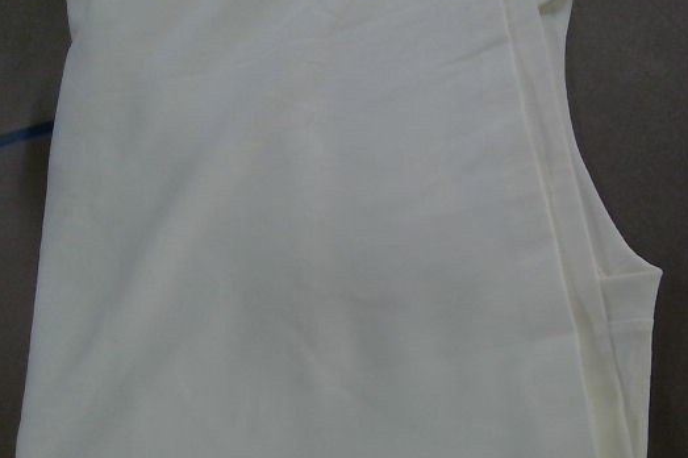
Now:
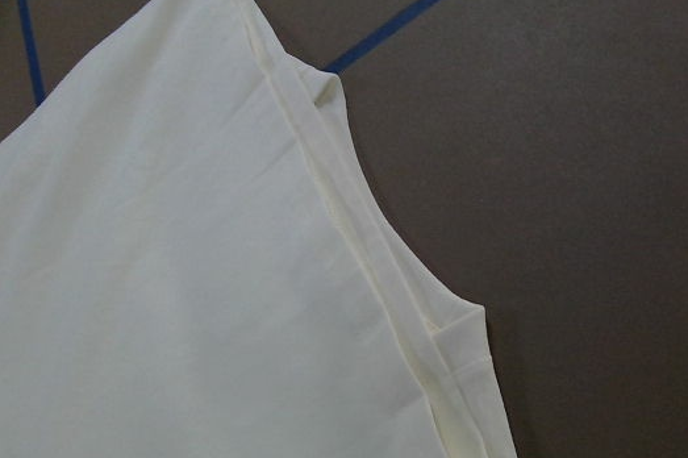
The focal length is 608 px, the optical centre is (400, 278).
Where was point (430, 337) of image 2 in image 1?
[597, 281]
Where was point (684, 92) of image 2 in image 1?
out of view
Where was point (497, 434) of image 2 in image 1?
[637, 395]
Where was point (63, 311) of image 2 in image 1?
[204, 124]
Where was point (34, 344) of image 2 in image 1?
[164, 145]
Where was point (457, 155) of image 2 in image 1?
[678, 114]
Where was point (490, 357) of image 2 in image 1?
[652, 320]
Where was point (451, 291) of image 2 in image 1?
[628, 244]
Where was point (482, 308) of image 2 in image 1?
[659, 271]
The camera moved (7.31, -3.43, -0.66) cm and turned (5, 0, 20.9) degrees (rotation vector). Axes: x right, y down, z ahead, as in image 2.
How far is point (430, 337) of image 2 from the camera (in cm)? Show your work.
Match in image 1: (597, 281)
Lens distortion: small
With the camera's turn undone = (597, 281) rotated by (-5, 0, -20.9) degrees = (595, 262)
Shift in x = 595 - 430 = 165 px
Pixels from centre = 595 - 400 = 195 px
Depth = (focal length · move right - pixels from centre · move ahead) / shift = (608 · 7.31 - 195 · (-0.66)) / 165 = (4444.48 - (-128.7)) / 165 = 4573.18 / 165 = 27.7 cm
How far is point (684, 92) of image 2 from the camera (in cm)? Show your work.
Match in image 1: out of view, so can't triangulate
Depth by eye ≈ 27.1 cm
